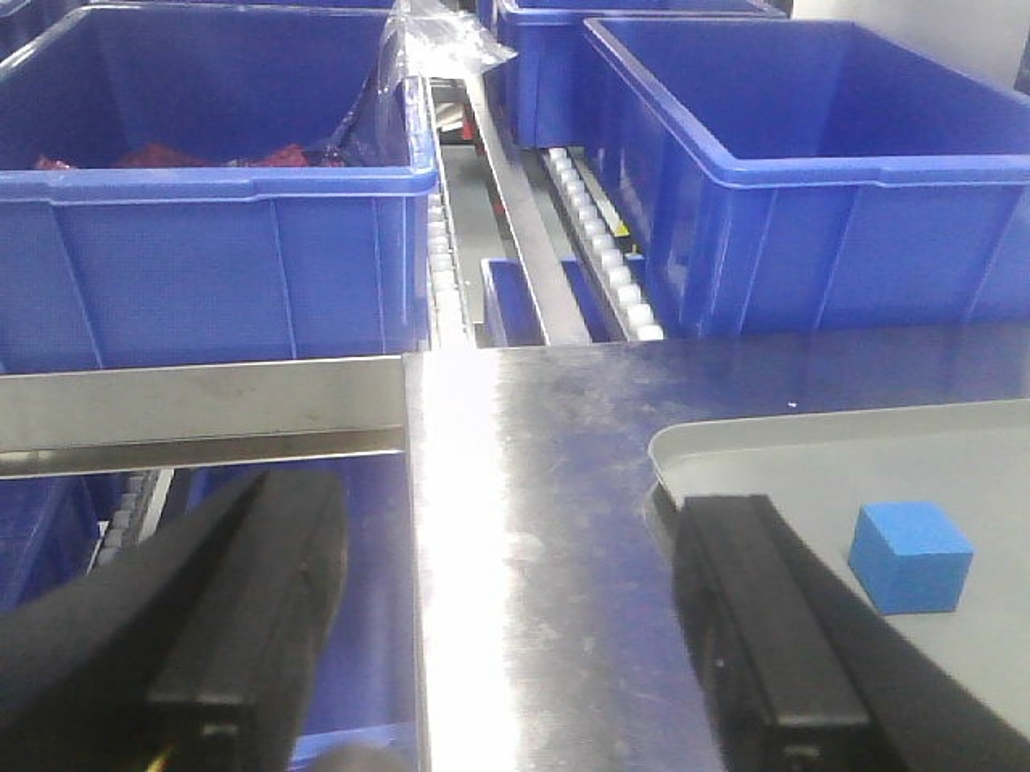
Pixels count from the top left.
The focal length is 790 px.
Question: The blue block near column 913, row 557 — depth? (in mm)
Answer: 344 mm.

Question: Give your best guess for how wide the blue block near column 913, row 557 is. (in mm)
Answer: 53 mm.

